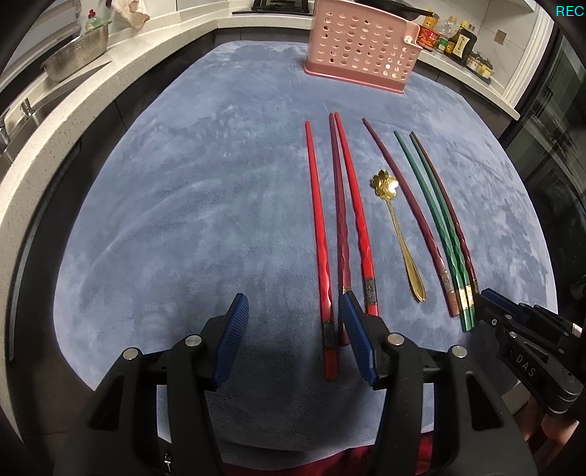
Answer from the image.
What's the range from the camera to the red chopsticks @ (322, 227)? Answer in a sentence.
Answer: That's 168 mm.
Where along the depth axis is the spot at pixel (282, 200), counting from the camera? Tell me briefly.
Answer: Looks like 177 mm.
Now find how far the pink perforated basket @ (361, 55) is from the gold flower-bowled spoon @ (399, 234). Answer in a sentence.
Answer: My estimate is 294 mm.
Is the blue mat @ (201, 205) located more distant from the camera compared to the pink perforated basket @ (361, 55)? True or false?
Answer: False
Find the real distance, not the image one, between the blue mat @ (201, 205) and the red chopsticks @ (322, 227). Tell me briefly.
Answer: Approximately 96 mm.
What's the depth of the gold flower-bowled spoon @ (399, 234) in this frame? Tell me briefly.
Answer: Maybe 174 mm.
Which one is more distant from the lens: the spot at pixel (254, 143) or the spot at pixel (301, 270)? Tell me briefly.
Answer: The spot at pixel (254, 143), I'd say.
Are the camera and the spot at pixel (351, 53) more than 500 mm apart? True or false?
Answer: False
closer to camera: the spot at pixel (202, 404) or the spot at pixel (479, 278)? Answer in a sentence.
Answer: That's the spot at pixel (202, 404).
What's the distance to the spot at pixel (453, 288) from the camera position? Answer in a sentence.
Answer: Its depth is about 157 mm.
